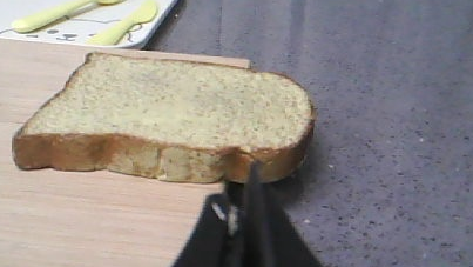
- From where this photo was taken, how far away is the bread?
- 29.5 cm
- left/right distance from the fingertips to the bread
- left 4.1 cm
